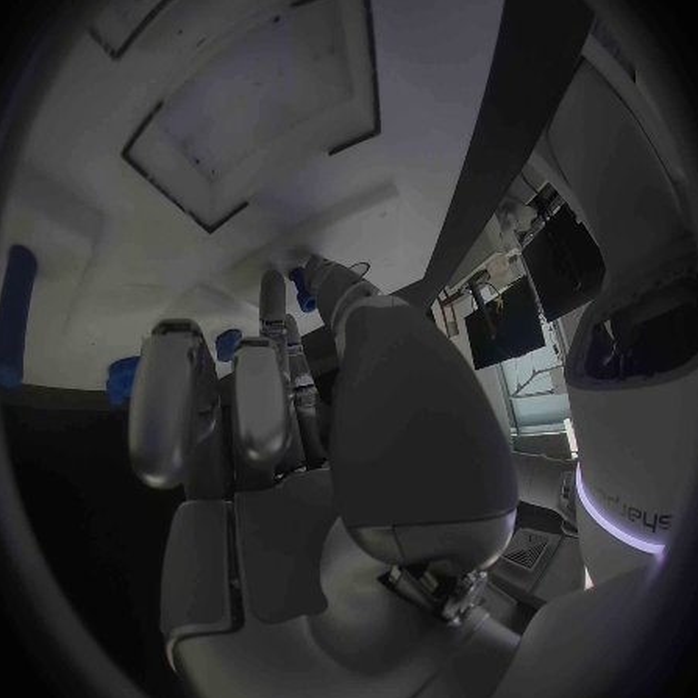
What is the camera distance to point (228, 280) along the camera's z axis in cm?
11.5

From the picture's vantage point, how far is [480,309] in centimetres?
110.1

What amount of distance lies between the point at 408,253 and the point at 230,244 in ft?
0.484

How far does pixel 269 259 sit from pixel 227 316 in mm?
62

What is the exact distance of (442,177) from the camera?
0.351ft

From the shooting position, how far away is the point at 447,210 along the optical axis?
140mm

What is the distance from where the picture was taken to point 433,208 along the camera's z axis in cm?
13.3

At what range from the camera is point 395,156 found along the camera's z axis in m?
0.086

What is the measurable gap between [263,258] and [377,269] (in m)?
0.101

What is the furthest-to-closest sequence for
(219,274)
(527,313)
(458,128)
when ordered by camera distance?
(527,313), (219,274), (458,128)

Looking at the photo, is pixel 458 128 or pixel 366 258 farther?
pixel 366 258

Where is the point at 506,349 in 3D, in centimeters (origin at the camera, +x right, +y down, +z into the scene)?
(93.8, 0.4, 104.8)

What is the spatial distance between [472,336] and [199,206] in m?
1.542

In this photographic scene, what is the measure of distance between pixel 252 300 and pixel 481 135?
174 mm

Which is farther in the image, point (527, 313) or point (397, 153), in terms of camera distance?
point (527, 313)

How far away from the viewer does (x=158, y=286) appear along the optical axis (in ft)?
0.290

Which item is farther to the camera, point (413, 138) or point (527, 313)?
point (527, 313)

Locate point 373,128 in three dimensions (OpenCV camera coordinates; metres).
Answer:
(0.009, -0.057, 0.053)

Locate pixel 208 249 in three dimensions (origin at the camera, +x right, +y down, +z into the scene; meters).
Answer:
(-0.072, -0.041, 0.088)

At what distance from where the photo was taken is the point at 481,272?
107.4 centimetres

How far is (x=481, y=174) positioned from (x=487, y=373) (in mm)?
3048

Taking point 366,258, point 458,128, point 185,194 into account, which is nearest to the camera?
point 185,194

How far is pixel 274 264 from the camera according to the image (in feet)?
0.390
